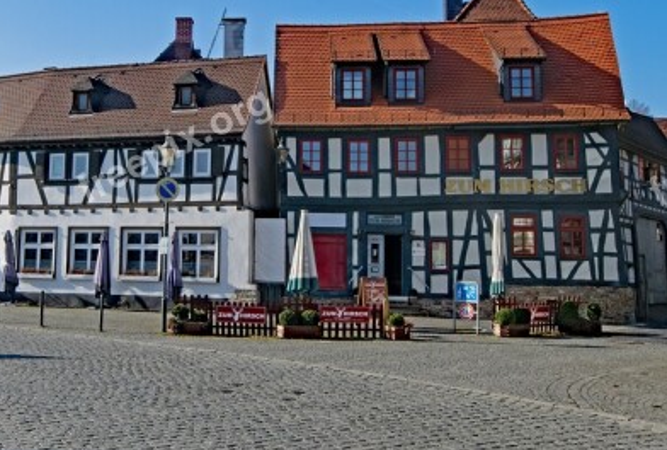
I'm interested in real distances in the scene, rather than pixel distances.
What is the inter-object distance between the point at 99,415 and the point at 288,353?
7203mm

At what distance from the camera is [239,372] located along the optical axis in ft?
42.9

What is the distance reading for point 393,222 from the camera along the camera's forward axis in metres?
28.5

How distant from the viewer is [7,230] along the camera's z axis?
30646mm

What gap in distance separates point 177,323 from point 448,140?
12706 mm

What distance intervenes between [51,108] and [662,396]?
25.9m

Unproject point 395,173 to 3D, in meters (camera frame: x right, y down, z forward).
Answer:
(1.97, -1.71, 28.61)

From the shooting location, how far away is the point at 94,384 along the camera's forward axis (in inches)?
445

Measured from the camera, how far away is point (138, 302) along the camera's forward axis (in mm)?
29260

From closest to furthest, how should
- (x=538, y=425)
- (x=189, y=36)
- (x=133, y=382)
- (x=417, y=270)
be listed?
1. (x=538, y=425)
2. (x=133, y=382)
3. (x=417, y=270)
4. (x=189, y=36)

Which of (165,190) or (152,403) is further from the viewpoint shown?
(165,190)

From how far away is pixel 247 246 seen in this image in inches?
1147

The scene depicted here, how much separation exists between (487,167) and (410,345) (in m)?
11.1

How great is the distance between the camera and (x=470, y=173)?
1121 inches

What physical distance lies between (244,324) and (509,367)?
6.94m

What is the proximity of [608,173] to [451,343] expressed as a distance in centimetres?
1144

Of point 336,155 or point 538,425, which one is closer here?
point 538,425

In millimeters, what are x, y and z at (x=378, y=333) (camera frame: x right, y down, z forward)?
(988, 2462, 20100)

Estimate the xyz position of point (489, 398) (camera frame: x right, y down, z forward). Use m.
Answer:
(1.91, 2.16, 11.25)

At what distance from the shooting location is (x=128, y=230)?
29.9 meters

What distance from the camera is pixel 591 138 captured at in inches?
1118

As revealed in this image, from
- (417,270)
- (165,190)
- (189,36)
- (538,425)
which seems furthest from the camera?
(189,36)
